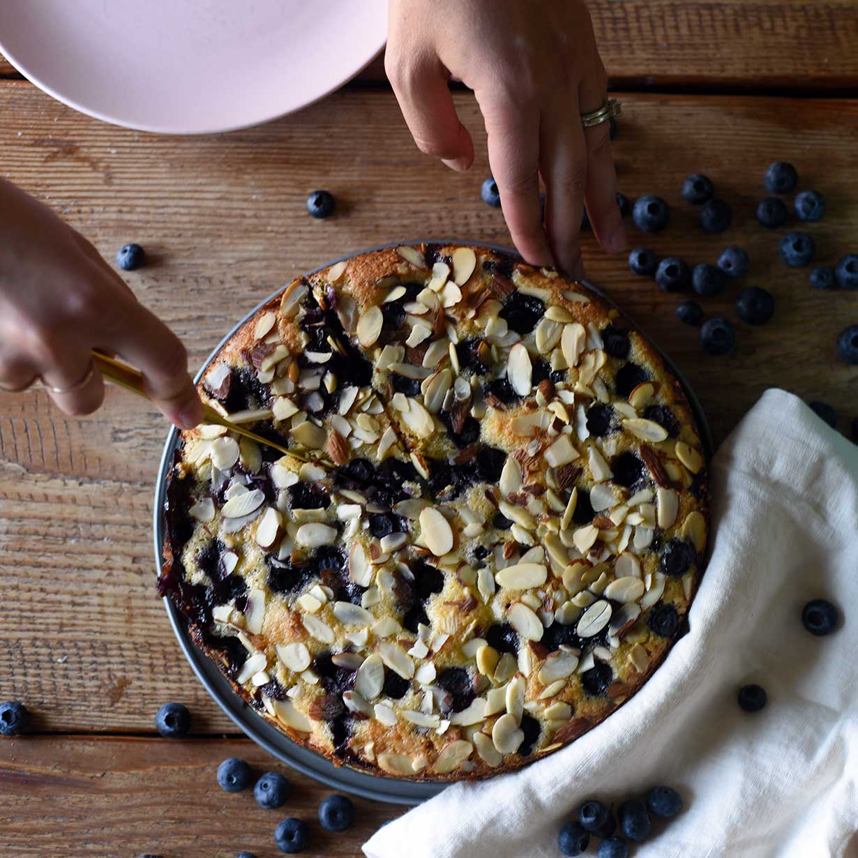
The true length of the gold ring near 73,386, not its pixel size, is 1.8 cm.
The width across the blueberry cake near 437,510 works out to 24.2 cm.
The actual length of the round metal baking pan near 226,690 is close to 25.4 cm.
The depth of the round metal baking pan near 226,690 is 64.9 cm.
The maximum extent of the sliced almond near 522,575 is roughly 2.3 cm.
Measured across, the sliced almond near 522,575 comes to 1.1 cm.
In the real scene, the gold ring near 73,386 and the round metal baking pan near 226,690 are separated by 19.6 cm, point to point.
